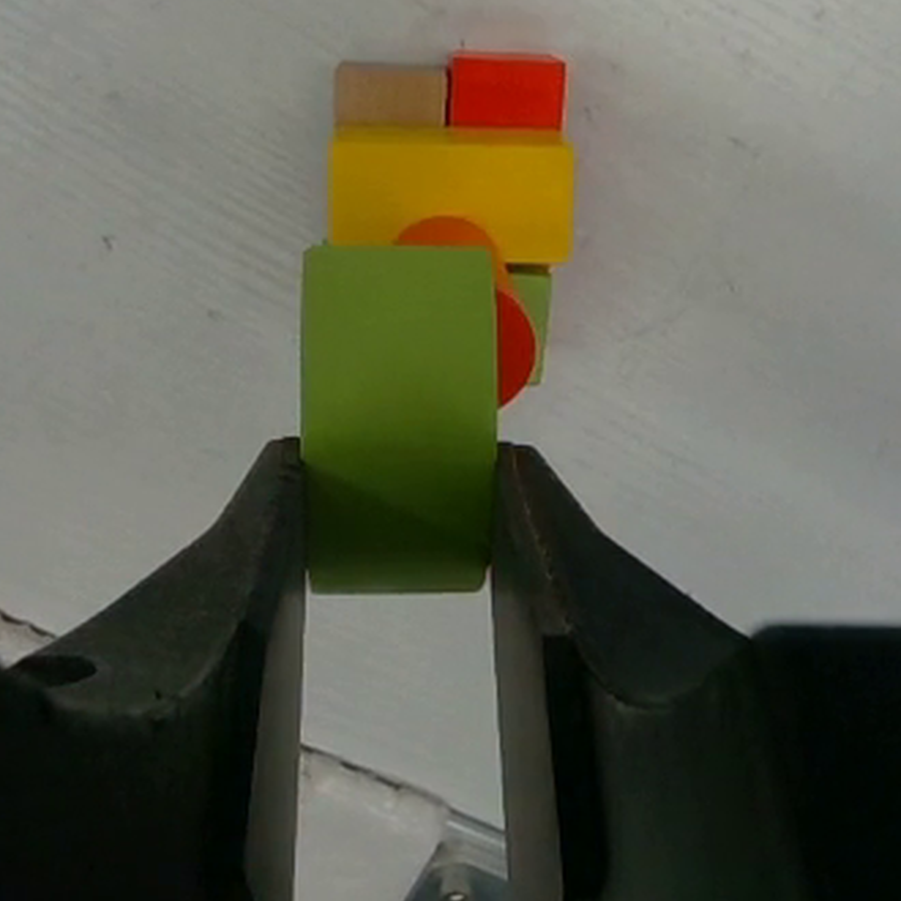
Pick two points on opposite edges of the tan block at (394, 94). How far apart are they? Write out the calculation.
Real size ≈ 2.4 cm
Endpoints: (334, 94), (443, 94)
Size in the image = 443 - 334 = 109 px
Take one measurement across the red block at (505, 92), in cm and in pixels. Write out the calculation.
Real size ≈ 2.5 cm
Endpoints: (449, 90), (567, 95)
Size in the image = √((567 - 449)² + (95 - 90)²) = 118 px
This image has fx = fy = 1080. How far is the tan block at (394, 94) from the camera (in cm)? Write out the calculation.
Depth = focal length × real size / size in the image = 1080 × 2.4 / 109 = 23.8 cm
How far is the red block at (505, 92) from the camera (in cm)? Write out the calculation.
Depth = focal length × real size / size in the image = 1080 × 2.5 / 118 = 22.9 cm
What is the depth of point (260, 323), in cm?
27.2
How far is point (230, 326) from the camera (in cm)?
27.2
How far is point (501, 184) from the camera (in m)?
0.216
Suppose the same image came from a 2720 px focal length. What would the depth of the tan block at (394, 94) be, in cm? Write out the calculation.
Depth = focal length × real size / size in the image = 2720 × 2.4 / 109 = 59.9 cm
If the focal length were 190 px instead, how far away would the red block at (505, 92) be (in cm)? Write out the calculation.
Depth = focal length × real size / size in the image = 190 × 2.5 / 118 = 4.0 cm
